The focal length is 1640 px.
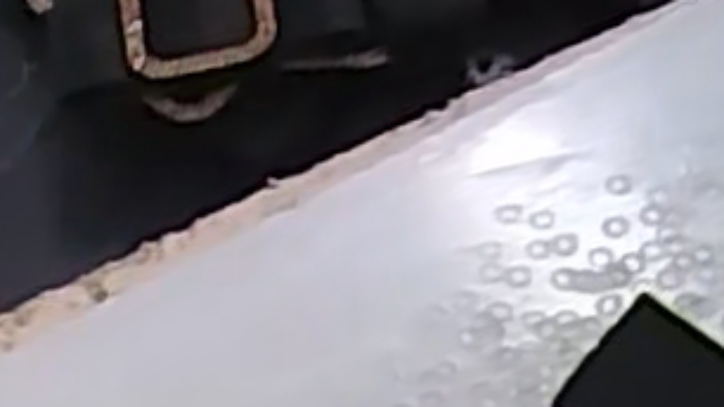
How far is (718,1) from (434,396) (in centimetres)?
9.8

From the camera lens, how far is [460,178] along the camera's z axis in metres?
0.253

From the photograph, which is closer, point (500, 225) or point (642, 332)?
point (642, 332)

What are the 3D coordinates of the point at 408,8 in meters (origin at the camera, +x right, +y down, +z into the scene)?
(0.009, -0.038, 0.317)

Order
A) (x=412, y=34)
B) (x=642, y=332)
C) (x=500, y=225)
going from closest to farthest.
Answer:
(x=642, y=332) < (x=500, y=225) < (x=412, y=34)

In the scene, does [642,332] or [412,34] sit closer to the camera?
[642,332]

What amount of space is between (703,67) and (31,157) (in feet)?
0.437

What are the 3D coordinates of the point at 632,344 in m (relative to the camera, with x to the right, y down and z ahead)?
(0.035, 0.018, 0.216)

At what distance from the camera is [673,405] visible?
20.9cm

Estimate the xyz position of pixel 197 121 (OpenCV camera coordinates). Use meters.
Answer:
(-0.031, -0.015, 0.310)

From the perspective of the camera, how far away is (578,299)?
0.232 metres

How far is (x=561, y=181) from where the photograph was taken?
247 mm

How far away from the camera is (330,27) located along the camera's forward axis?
305 mm

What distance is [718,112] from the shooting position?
0.834 ft

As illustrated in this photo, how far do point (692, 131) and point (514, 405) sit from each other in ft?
0.191

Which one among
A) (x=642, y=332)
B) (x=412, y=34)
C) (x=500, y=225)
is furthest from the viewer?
(x=412, y=34)

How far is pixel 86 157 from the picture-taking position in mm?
311

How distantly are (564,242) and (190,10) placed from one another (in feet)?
0.343

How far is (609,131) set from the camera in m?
0.255

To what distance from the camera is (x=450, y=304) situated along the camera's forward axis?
23.2 cm

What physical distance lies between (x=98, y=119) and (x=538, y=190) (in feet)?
0.323

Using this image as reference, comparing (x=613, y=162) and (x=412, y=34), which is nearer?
(x=613, y=162)

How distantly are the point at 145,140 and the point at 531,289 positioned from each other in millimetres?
102
